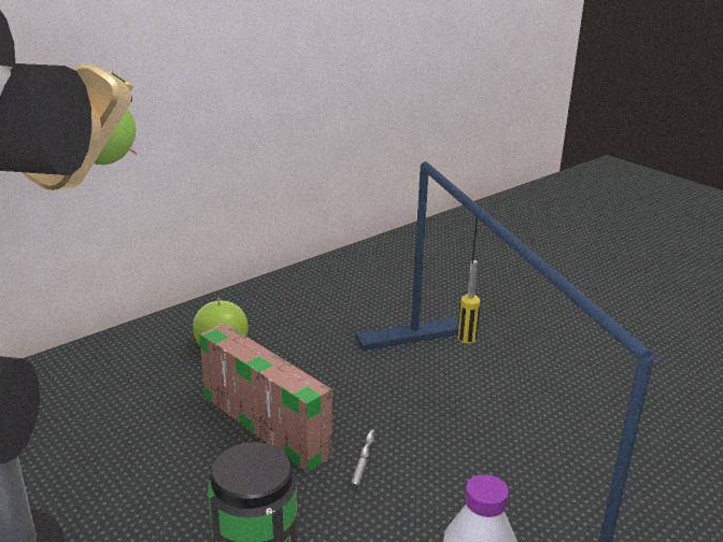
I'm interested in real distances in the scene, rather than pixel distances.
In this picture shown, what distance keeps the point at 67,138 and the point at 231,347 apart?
354 mm

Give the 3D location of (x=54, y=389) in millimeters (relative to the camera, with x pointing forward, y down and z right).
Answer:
(964, 145, -375)

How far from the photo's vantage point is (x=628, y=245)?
1.36 m

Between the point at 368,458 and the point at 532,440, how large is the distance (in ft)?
0.62

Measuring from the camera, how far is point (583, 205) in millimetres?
1508

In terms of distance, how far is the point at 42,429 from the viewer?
89.7 centimetres

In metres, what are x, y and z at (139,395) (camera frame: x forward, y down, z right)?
(0.958, 0.150, -0.269)

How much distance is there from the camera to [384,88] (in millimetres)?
1432

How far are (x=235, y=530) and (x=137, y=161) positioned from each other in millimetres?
667

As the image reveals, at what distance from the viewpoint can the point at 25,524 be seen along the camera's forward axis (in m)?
0.68

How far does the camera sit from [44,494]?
0.81 metres

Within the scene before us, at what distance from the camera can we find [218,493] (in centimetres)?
65.6

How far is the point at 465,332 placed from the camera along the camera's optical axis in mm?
917

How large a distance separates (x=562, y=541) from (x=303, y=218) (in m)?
0.80

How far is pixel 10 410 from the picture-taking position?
24.23 inches

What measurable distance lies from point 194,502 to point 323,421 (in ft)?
0.50

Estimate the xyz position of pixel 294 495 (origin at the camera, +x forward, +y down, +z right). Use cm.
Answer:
(67.9, 19.1, -5.7)
